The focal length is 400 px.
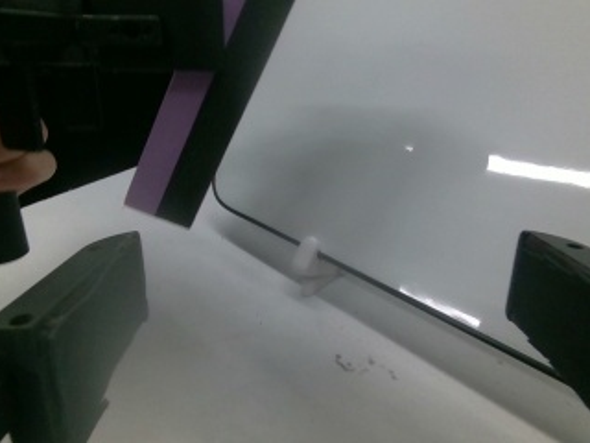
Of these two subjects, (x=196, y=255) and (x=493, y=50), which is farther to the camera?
(x=196, y=255)

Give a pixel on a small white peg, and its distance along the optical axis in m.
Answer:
[306,257], 0.230 m

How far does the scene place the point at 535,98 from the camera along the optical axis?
173mm

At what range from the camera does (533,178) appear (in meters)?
0.167

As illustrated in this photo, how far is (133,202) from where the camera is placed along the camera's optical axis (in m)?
0.155

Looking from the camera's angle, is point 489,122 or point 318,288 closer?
point 489,122

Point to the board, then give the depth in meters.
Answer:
(452,111), 0.197 meters

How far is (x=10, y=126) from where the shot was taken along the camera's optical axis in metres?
0.136

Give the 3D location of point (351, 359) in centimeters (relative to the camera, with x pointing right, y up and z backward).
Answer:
(2.8, -6.8, -19.8)

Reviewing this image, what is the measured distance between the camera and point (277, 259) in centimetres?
27.6

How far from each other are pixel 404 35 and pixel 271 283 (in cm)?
16.6

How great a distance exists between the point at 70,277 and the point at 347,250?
0.162m

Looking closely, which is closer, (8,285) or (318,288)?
(318,288)

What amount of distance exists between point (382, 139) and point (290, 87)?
0.092 metres

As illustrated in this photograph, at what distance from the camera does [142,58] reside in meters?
0.127

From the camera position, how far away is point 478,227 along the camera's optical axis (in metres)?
0.176

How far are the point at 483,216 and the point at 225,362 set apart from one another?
14.3cm

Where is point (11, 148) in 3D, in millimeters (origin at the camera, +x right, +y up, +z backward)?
(-101, 26, -141)

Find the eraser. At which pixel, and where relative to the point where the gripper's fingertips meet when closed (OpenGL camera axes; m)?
[176,139], offset (-0.050, 0.036, -0.031)

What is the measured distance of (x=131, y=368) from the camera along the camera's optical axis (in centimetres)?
21.1
